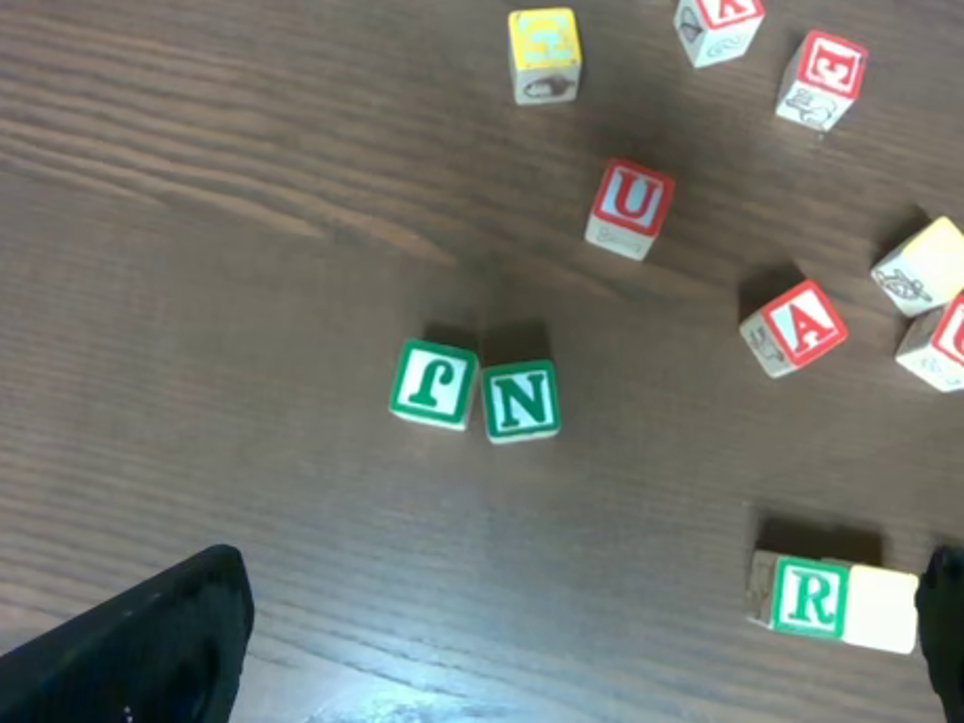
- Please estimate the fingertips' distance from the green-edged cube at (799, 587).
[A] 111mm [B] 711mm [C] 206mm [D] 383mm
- C
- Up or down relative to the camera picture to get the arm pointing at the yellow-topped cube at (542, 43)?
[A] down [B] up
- B
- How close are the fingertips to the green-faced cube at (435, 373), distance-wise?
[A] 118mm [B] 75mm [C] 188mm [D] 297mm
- C
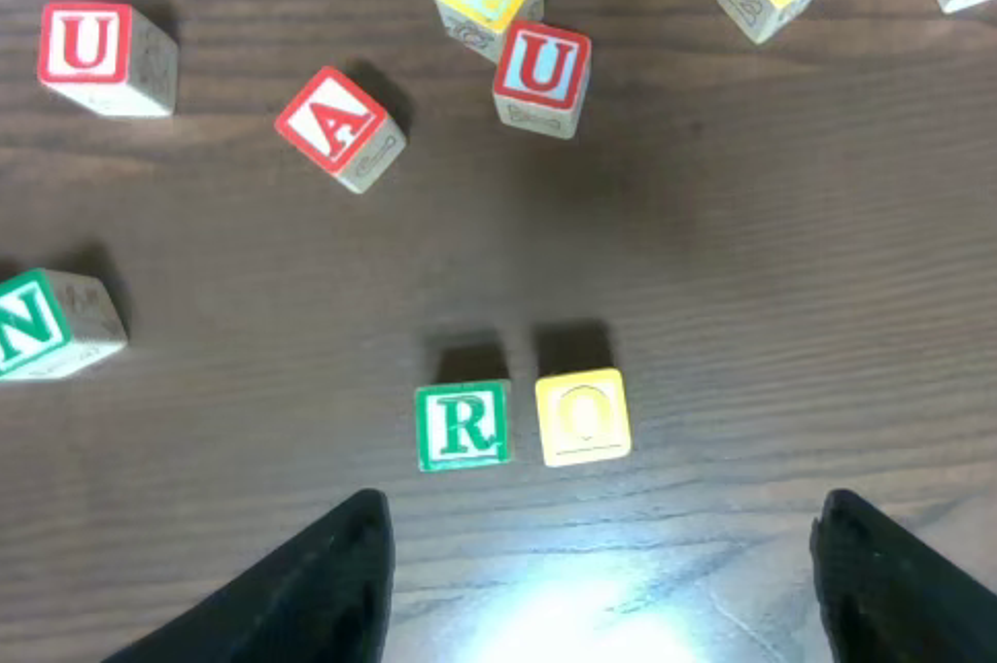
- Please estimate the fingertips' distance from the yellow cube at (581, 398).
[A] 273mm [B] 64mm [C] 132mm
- C
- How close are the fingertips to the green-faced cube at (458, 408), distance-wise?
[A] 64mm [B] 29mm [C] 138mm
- C
